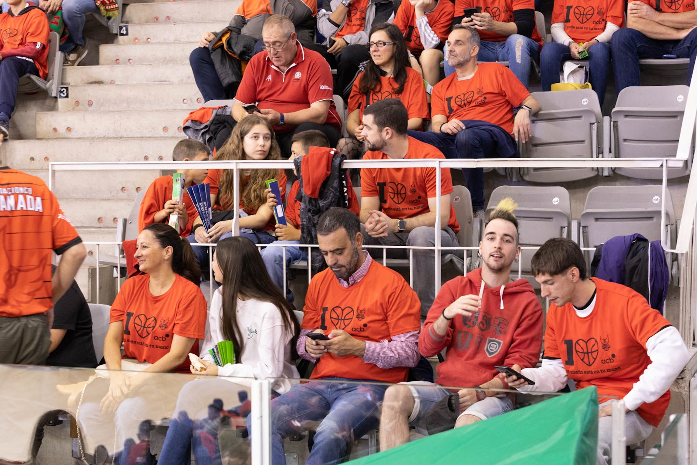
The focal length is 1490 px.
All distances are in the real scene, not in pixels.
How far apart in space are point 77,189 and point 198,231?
11.5 feet

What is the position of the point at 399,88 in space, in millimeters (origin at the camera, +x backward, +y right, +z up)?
(-9914, 340, 958)

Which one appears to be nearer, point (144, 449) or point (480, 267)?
point (144, 449)

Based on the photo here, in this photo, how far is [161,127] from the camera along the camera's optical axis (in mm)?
11859

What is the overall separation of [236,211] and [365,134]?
3.37 ft

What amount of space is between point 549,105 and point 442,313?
408 centimetres

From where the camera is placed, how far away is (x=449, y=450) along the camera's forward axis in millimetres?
3559

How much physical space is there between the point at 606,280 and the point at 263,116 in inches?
129

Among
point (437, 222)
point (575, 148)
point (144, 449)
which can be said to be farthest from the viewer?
point (575, 148)

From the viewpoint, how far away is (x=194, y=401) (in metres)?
4.38

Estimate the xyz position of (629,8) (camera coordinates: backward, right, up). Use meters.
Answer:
(-10.10, 1.90, 1.52)

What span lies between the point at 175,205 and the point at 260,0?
3.93m

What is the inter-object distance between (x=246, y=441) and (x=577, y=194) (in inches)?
229

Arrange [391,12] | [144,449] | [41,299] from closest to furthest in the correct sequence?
[144,449]
[41,299]
[391,12]

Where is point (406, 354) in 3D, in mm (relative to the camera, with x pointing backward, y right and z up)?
(-6391, 247, -523)

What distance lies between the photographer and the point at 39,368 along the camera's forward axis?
4641 millimetres

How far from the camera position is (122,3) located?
14078 millimetres

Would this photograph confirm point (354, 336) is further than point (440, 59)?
No

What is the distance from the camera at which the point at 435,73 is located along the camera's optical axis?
10.7 m

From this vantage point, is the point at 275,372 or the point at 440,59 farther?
the point at 440,59

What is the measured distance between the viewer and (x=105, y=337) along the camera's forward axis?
24.7 ft

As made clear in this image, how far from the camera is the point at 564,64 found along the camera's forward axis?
33.6 ft

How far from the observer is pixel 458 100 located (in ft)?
31.9
